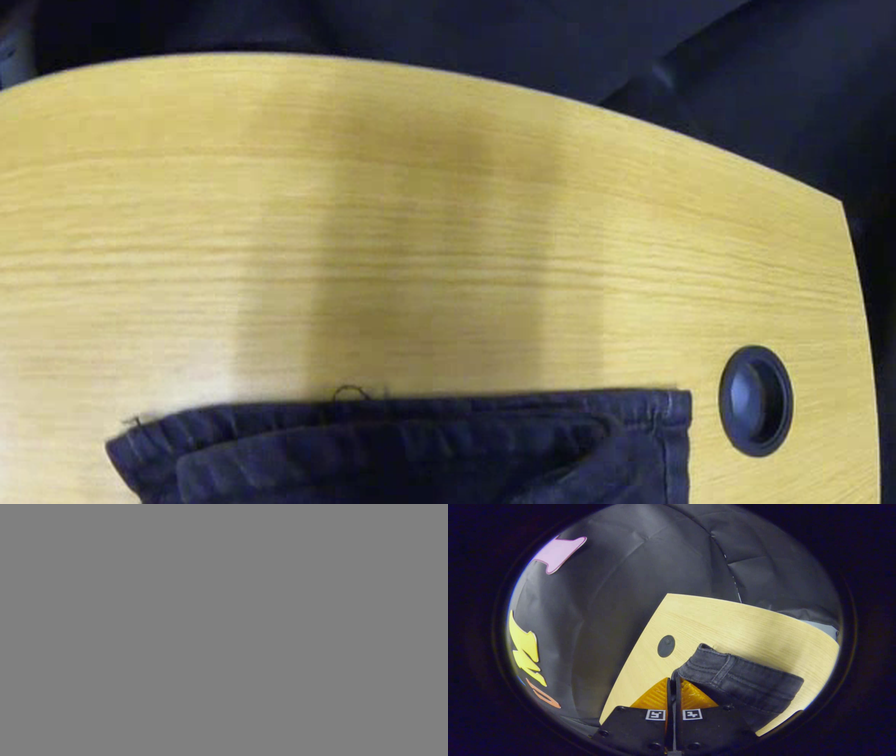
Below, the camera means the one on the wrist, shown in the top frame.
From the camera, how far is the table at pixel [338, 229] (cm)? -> 17.3cm
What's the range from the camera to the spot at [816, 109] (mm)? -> 359mm
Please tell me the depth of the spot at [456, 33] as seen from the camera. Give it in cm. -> 53.0cm
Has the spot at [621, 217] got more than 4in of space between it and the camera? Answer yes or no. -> yes
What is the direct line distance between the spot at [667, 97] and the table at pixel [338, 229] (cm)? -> 43.7cm
